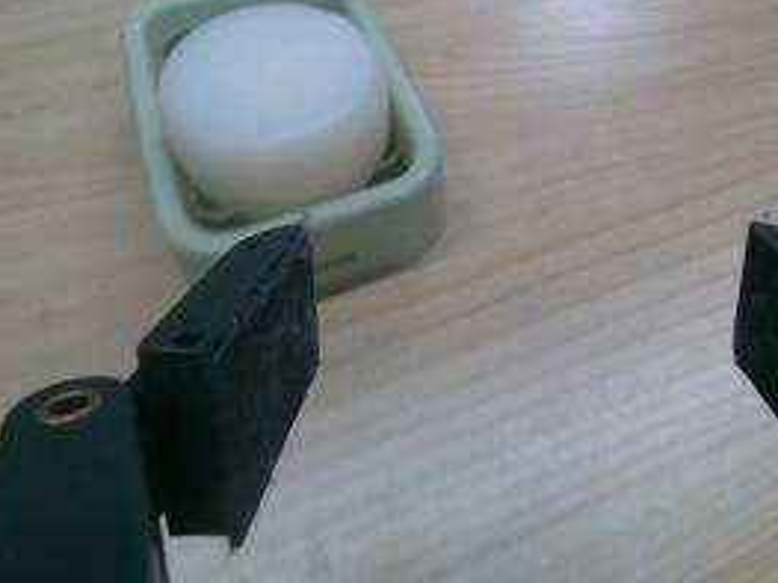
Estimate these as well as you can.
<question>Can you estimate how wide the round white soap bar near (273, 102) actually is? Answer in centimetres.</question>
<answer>~6.4 cm</answer>
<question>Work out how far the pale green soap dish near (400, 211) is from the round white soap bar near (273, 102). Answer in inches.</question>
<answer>~1.8 in</answer>
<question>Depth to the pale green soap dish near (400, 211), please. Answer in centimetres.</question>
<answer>~18.6 cm</answer>
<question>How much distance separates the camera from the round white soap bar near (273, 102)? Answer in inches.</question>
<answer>~6.8 in</answer>
